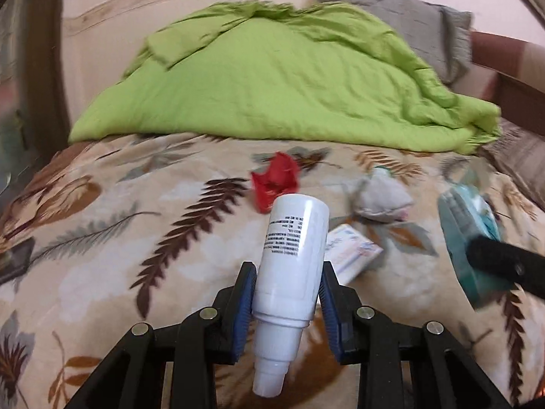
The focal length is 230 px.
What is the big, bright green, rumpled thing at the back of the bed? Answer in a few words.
A lime-green quilt
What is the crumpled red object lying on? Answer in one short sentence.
The crumpled red object is lying on a leaf-patterned bed sheet.
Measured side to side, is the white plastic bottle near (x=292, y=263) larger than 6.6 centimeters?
no
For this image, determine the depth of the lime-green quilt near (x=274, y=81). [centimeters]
49.3
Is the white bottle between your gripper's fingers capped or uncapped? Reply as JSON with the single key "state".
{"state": "capped"}
